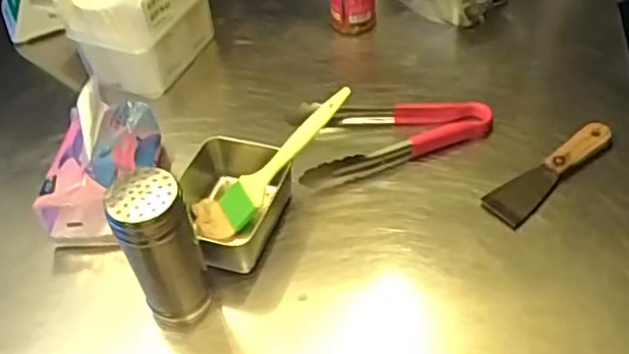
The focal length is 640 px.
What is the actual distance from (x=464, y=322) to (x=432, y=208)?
138mm

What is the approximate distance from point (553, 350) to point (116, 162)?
1.496ft

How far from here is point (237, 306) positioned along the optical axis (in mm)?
635

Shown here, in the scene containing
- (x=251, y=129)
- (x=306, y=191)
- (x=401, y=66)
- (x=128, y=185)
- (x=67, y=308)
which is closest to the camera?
(x=128, y=185)

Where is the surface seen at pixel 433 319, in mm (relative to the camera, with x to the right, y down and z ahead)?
(109, 131, 592)

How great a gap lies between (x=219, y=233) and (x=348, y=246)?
0.447 ft

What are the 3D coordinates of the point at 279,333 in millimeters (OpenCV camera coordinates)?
(-34, 153, 630)

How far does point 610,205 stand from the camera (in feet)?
2.144

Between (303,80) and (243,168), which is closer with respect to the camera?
(243,168)

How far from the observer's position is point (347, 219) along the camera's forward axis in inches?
26.47

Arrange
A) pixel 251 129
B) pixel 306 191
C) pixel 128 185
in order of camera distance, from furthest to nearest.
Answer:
pixel 251 129
pixel 306 191
pixel 128 185

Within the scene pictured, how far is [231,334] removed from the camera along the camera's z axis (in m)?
0.625

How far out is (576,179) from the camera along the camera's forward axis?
2.224ft

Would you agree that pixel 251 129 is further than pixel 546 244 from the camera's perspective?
Yes

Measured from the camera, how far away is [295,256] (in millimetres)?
651

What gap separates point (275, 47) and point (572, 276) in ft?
1.641

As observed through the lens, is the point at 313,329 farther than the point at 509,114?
No

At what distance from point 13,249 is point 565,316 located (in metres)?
0.554

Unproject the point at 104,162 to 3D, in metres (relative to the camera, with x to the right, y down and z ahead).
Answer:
(-0.211, -0.015, 0.648)

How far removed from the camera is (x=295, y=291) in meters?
0.636

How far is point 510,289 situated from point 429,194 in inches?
5.37

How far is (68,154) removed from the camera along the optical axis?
0.658m

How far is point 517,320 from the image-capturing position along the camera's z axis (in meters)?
0.586
